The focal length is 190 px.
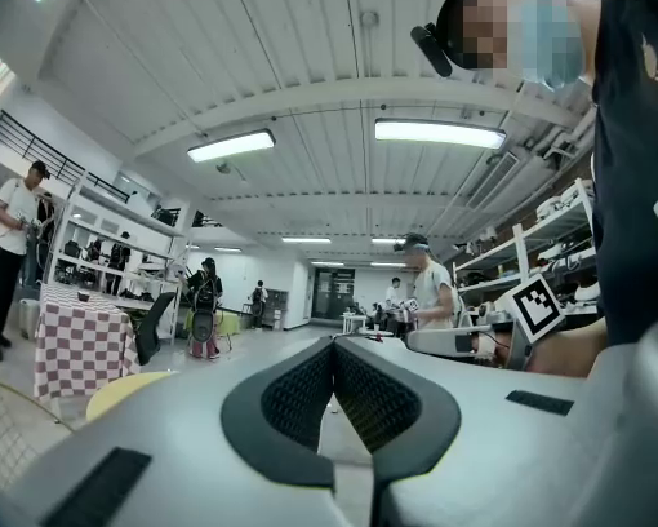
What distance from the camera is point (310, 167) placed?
2.656 meters

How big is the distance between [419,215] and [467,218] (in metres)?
1.088

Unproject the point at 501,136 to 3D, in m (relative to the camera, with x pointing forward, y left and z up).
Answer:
(1.192, -1.579, 1.131)

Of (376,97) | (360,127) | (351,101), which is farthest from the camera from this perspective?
(360,127)

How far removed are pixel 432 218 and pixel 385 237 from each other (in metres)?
1.204

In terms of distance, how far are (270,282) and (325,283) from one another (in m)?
1.531

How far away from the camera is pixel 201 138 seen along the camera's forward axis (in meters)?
2.084

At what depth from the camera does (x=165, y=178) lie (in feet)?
9.045

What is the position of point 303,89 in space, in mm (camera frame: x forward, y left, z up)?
(1393, 244, 1592)

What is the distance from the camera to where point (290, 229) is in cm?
494.4

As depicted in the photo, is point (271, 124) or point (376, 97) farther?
point (271, 124)

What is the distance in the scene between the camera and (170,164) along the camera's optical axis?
102.13 inches

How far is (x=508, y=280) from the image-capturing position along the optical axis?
188.8 cm

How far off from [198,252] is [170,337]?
380.7 centimetres

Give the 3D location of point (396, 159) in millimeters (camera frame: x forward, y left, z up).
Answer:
(2284, -900, 1373)

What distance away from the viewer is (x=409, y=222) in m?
4.096

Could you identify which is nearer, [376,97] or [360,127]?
[376,97]

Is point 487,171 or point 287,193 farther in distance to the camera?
point 287,193

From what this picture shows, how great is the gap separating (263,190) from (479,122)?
343.2 centimetres

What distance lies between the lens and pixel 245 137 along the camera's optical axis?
165.5cm

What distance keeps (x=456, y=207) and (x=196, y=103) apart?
156.74 inches

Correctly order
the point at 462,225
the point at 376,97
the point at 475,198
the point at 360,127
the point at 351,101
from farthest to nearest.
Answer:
the point at 462,225
the point at 475,198
the point at 360,127
the point at 351,101
the point at 376,97

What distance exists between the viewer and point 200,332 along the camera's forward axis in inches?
98.12
